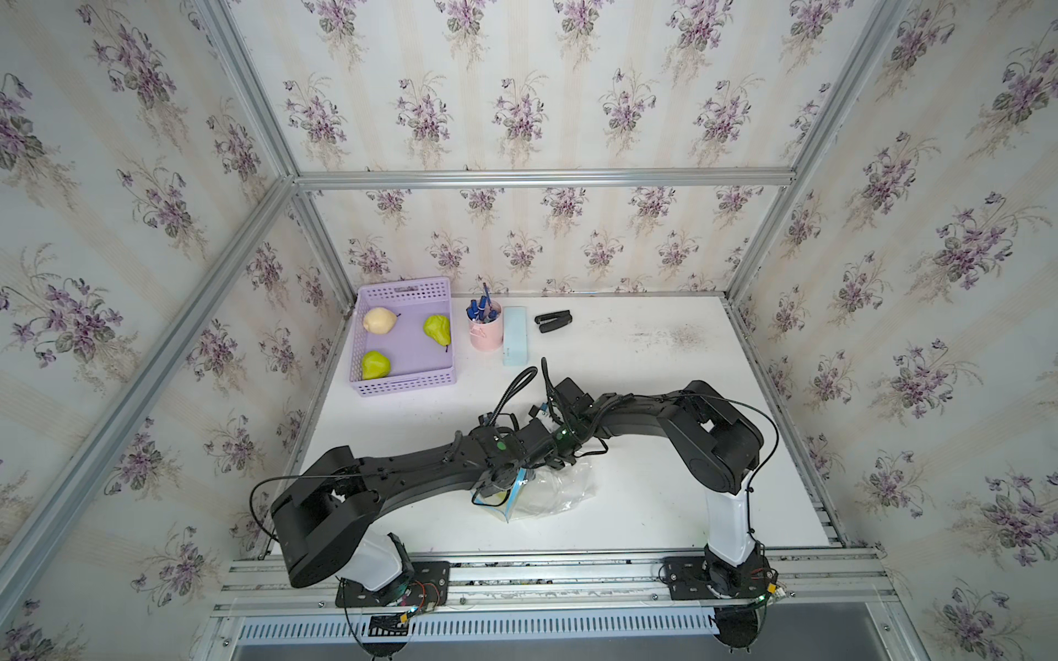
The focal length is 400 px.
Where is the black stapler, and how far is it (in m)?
(554, 320), 1.134 m
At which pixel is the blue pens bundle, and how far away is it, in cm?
(483, 310), 107.5 cm
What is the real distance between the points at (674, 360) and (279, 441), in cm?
100.2
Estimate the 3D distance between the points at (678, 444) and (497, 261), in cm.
79.5
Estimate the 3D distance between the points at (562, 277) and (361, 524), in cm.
93.6
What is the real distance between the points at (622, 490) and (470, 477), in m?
0.435
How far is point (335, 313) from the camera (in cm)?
119.8
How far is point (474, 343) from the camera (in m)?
1.103
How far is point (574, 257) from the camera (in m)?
1.178
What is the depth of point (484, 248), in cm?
115.0
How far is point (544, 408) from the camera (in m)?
0.908
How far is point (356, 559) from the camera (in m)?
0.515
